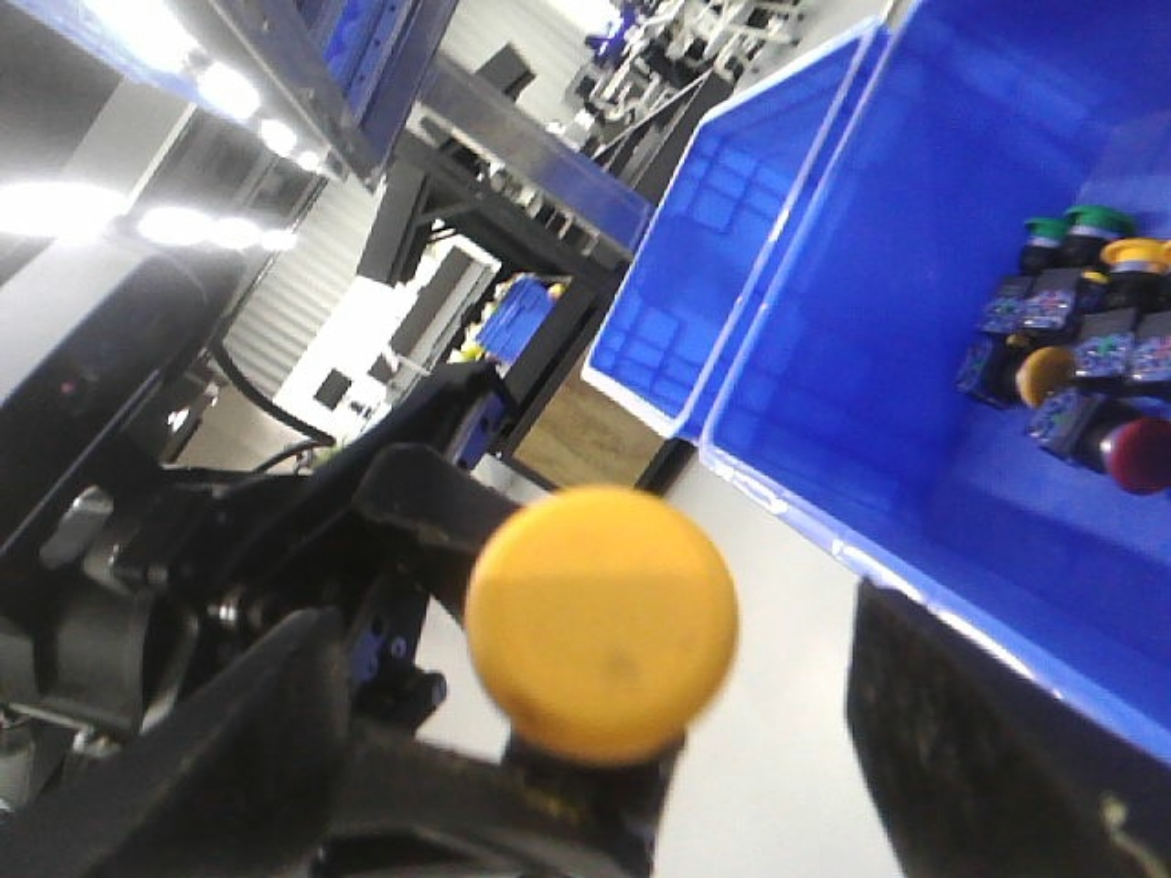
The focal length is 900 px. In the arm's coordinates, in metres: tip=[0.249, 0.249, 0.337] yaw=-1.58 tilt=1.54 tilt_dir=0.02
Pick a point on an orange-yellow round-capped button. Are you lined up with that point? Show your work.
Orange-yellow round-capped button: pixel (599, 617)
Where the gripper would land if it went straight down: (603, 665)
Error right in the image ~ 0.002 m
Error up in the image ~ 0.005 m
Image right, in the arm's axes = (cos(yaw), sin(yaw)) = (cos(-1.58), sin(-1.58)) = (-0.009, -1.000)
Image up, in the arm's axes = (-sin(yaw), cos(yaw)) = (1.000, -0.009)
Move = error right * image right + error up * image up = 0.002 * (-0.009, -1.000) + 0.005 * (1.000, -0.009) = (0.005, -0.002) m
Target = tip + move = (0.249, 0.249) + (0.005, -0.002) = (0.254, 0.247) m
Length of the move = sqrt(0.005**2 + (-0.002)**2) = 0.005 m
Lined up (within 0.02 m)? 0.005 < 0.02, so yes
